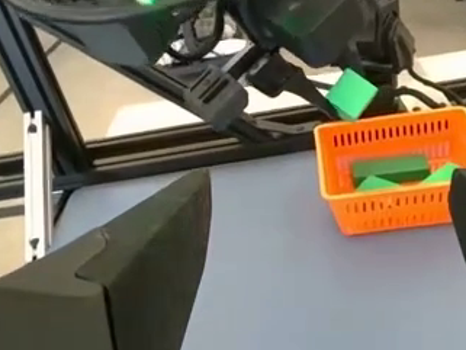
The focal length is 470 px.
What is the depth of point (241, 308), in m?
0.367
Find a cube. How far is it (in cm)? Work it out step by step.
Position in the image: (354, 93)
Endpoints: (337, 112), (364, 78)
Size in the image = sqrt((364 - 337)^2 + (112 - 78)^2) = 43 px
True size: about 3.4 cm
Distance from the camera = focal length * true size / size in the image = 470 * 3.4 / 43 = 37.2 cm
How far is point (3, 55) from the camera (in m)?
0.470
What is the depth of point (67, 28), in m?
0.239
